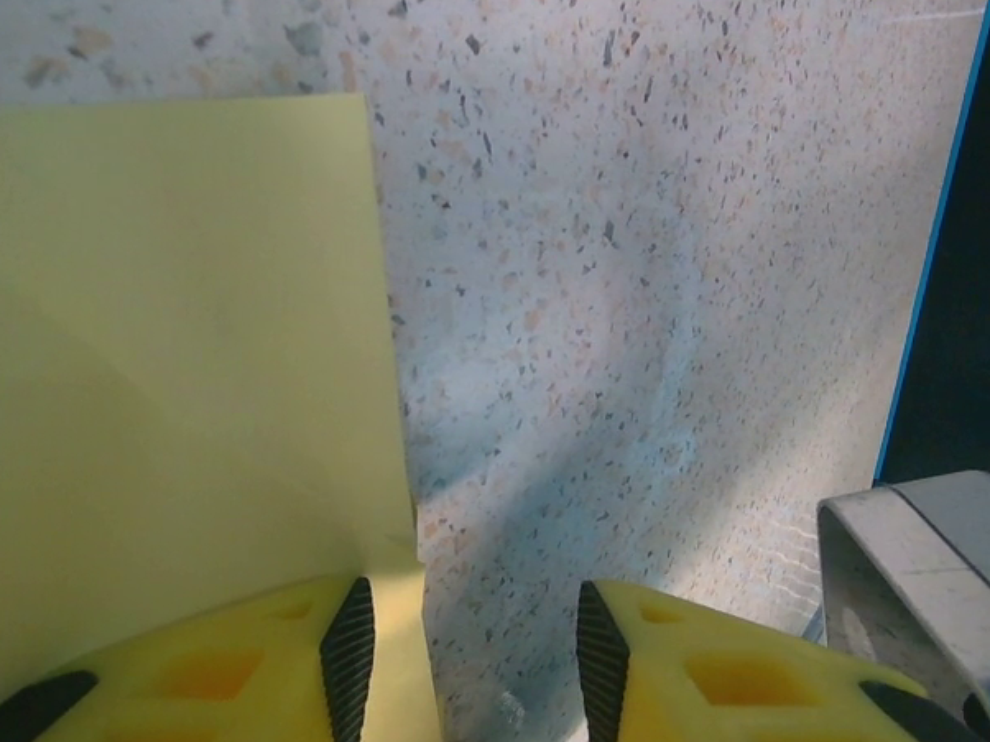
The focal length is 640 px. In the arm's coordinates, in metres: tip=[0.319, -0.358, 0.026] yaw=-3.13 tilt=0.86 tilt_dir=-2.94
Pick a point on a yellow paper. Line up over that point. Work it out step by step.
Yellow paper: pixel (171, 438)
Spot straight below the gripper: (405, 567)
Offset right in the image ≈ -0.033 m
Offset up in the image ≈ 0.034 m
Image right, in the arm's axes = (cos(yaw), sin(yaw)) = (cos(-3.13), sin(-3.13)) = (-1.000, -0.012)
Image up, in the arm's axes = (-sin(yaw), cos(yaw)) = (0.012, -1.000)
Move = offset right × image right + offset up × image up = -0.033 × (-1.000, -0.012) + 0.034 × (0.012, -1.000) = (0.033, -0.034) m
Target = tip + move = (0.319, -0.358) + (0.033, -0.034) = (0.352, -0.392) m
Length of the move = √(0.033² + (-0.034)²) = 0.047 m
Lined up already (within 0.02 m)? 0.047 ≥ 0.02, so no
